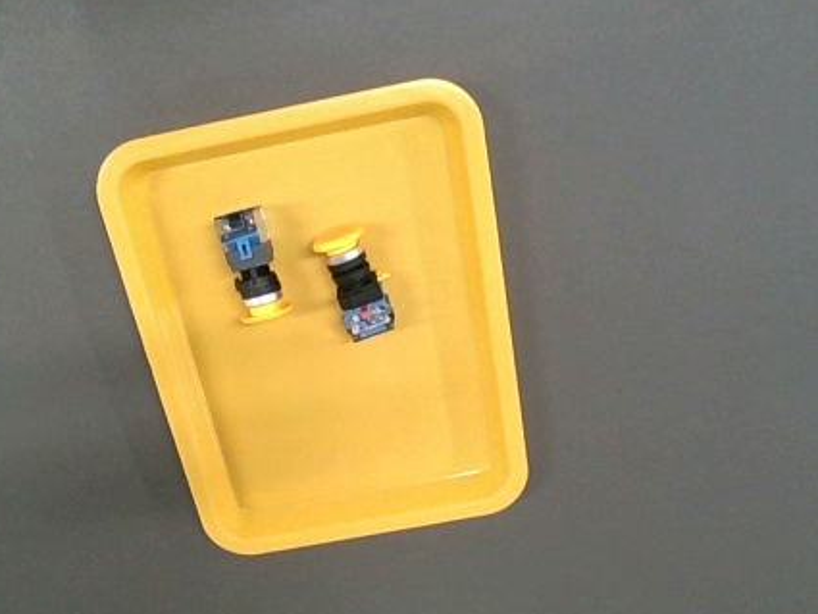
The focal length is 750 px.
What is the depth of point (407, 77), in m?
0.51
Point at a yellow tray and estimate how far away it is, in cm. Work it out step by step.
Location: (316, 437)
Opposite edges: (281, 109), (357, 535)
Size in the image = √((357 − 281)² + (535 − 109)²) = 433 px
Real size ≈ 33.4 cm
Depth = focal length × real size ÷ size in the image = 750 × 33.4 ÷ 433 = 57.9 cm
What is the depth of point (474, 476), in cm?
61.4
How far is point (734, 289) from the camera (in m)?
0.56
